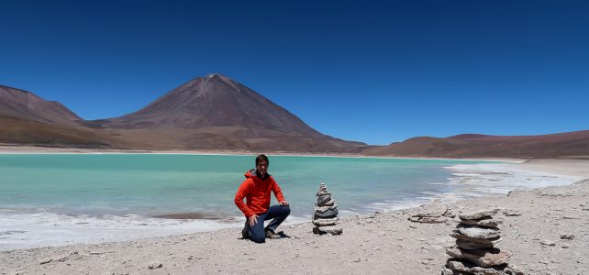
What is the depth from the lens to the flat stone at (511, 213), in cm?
802.3
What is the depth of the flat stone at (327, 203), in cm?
688.7
